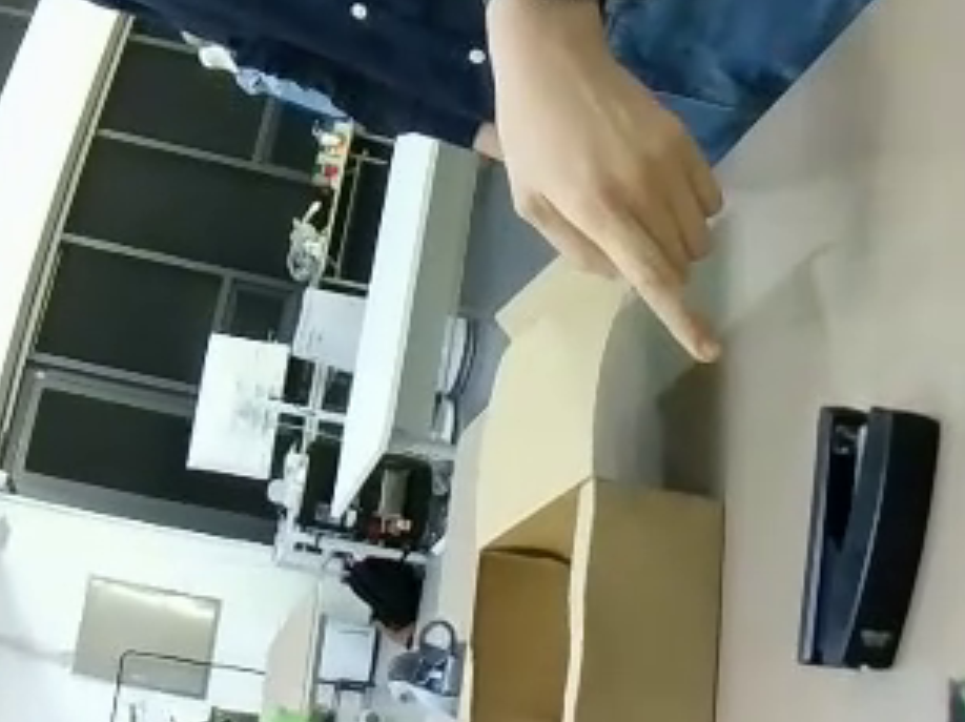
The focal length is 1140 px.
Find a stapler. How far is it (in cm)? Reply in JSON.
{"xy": [871, 534], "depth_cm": 46.9}
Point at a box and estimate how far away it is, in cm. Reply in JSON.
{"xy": [607, 635], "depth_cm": 61.3}
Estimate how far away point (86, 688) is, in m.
5.508
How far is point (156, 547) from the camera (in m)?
5.890
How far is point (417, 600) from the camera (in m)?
5.188
